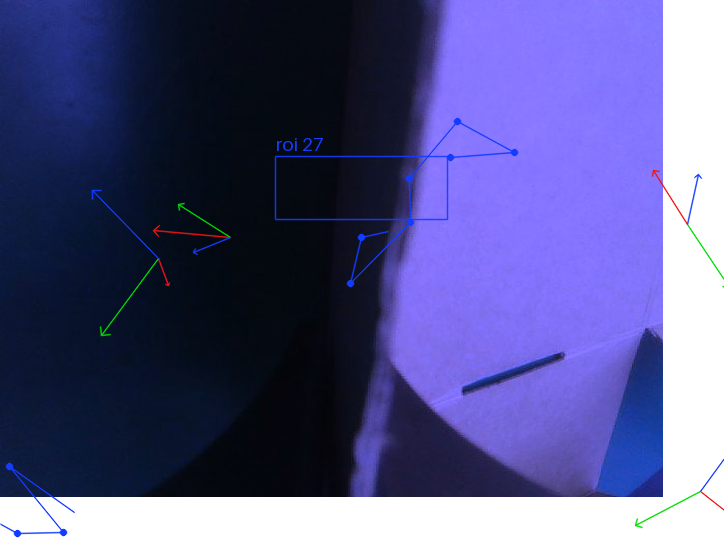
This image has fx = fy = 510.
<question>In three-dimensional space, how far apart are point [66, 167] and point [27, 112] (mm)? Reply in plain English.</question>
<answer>About 12 millimetres, straight-line.</answer>
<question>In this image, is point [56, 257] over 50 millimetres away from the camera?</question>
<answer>yes</answer>
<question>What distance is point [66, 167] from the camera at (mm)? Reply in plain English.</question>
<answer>The depth is 105 millimetres.</answer>
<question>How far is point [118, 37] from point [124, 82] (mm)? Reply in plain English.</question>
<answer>It comes to 8 millimetres.</answer>
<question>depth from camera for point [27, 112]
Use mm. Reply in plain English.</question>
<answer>100 millimetres or so.</answer>
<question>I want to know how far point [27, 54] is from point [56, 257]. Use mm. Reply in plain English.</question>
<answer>Looks like 40 millimetres.</answer>
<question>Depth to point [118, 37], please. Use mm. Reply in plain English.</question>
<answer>Somewhere near 101 millimetres.</answer>
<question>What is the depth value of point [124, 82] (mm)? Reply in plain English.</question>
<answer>Close to 104 millimetres.</answer>
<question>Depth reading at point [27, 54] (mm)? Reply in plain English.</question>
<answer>Around 98 millimetres.</answer>
